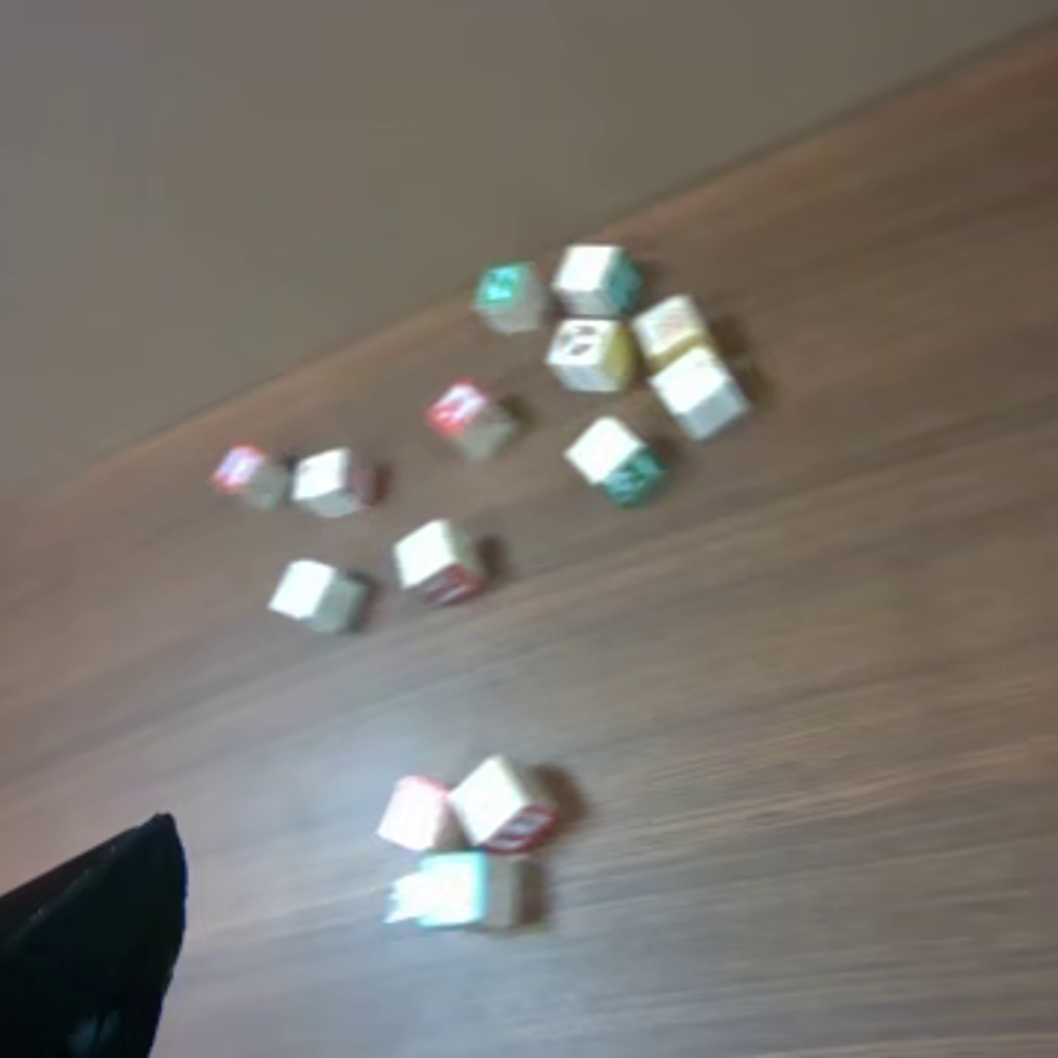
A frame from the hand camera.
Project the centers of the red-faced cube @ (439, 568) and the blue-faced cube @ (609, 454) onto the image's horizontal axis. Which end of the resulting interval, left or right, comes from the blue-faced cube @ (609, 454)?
right

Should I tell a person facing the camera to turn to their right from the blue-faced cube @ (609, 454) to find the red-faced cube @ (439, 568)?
yes

